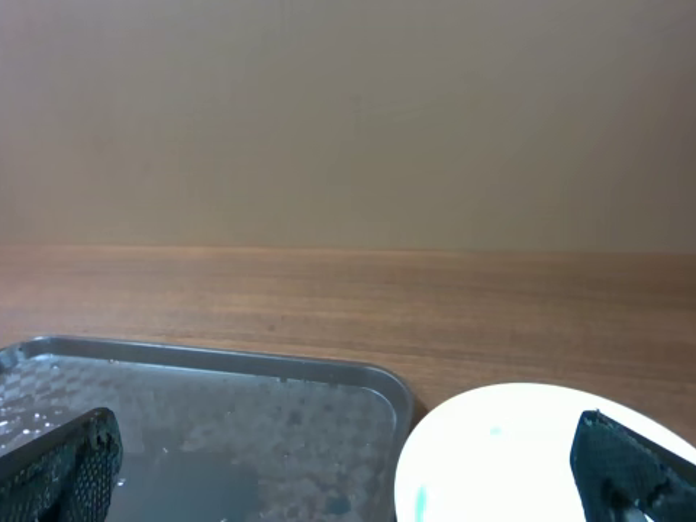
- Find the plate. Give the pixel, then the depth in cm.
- (x=524, y=450), 31 cm
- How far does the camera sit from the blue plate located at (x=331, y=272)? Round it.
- This image doesn't seem to have a blue plate in it.
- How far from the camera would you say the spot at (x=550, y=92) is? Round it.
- 51 cm.
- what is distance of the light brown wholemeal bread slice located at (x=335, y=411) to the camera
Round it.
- This image doesn't seem to have a light brown wholemeal bread slice in it.
